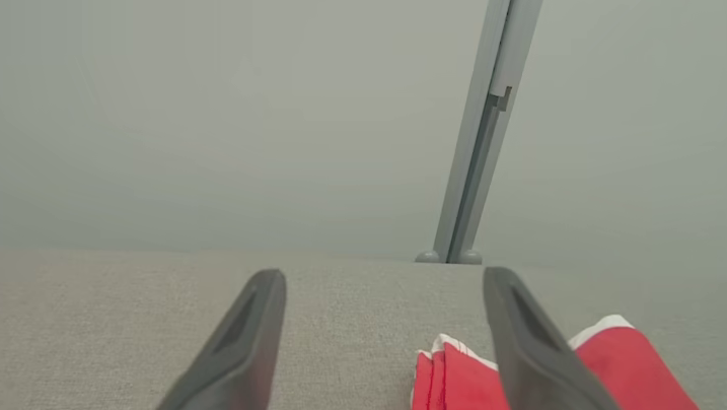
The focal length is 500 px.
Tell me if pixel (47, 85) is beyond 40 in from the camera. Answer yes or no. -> no
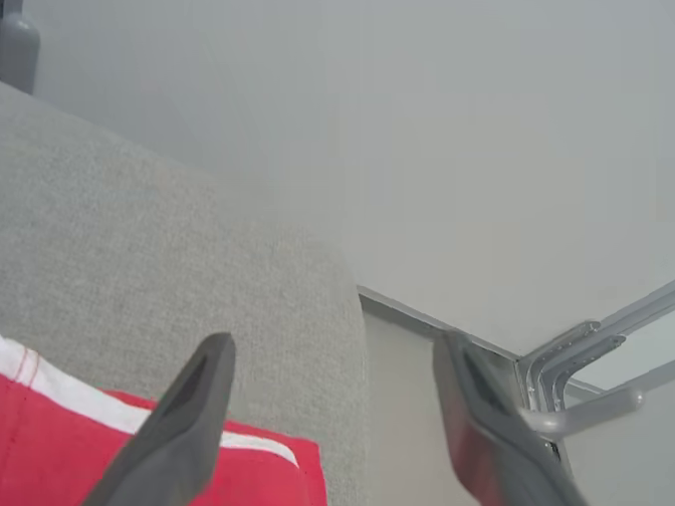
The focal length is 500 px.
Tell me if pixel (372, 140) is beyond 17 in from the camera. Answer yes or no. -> yes
